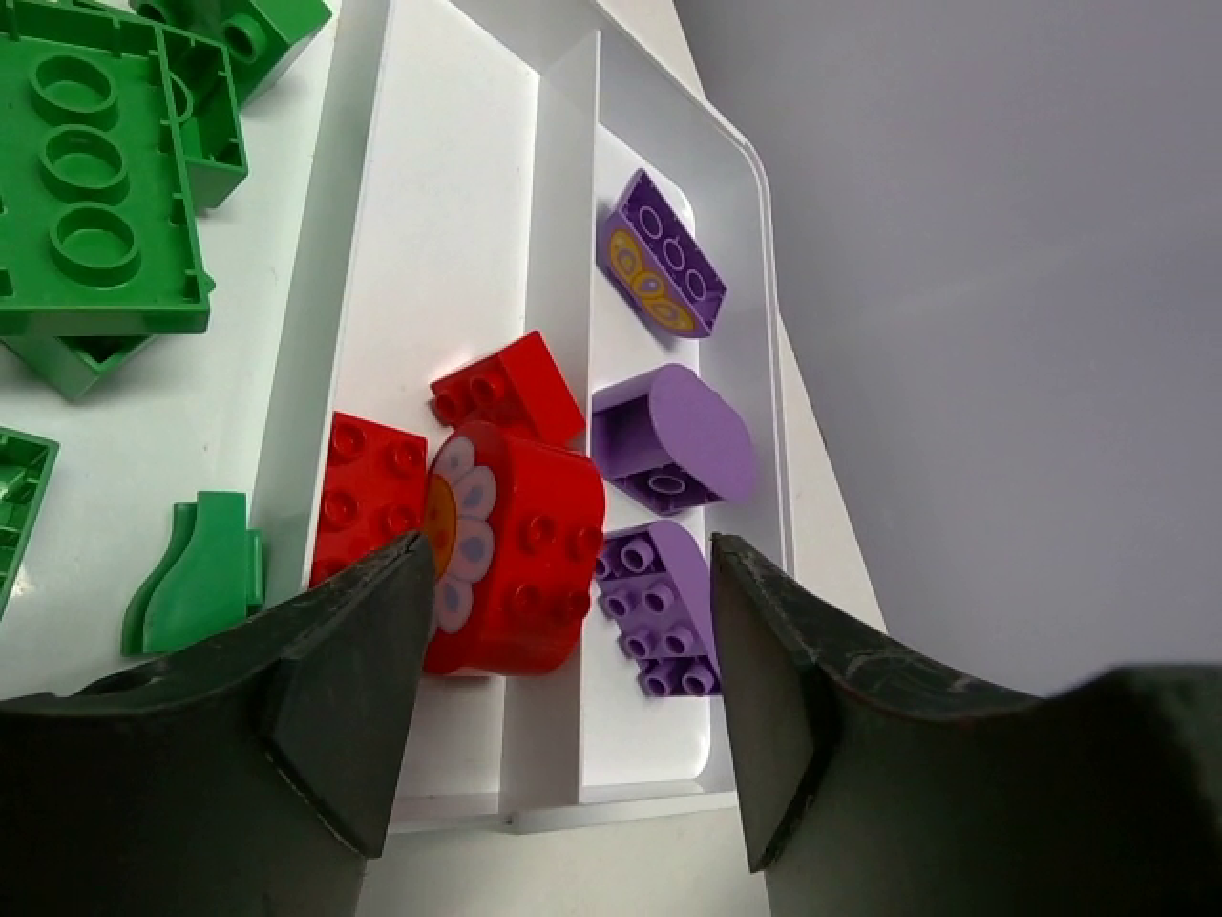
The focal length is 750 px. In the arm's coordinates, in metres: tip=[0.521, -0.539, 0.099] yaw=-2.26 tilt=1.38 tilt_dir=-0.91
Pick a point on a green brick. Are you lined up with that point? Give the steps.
Green brick: at (100, 243)
Going straight down, the gripper lands at: (370, 601)
Gap right in the image ≈ -0.084 m
Gap up in the image ≈ 0.045 m
Image right, in the arm's axes = (cos(yaw), sin(yaw)) = (cos(-2.26), sin(-2.26)) = (-0.636, -0.772)
Image up, in the arm's axes = (-sin(yaw), cos(yaw)) = (0.772, -0.636)
Move = gap right × image right + gap up × image up = -0.084 × (-0.636, -0.772) + 0.045 × (0.772, -0.636) = (0.088, 0.036) m
Target = tip + move = (0.521, -0.539) + (0.088, 0.036) = (0.609, -0.503) m
Distance to move = √(0.088² + 0.036²) = 0.095 m
Lined up (within 0.02 m)? 0.095 ≥ 0.02, so no
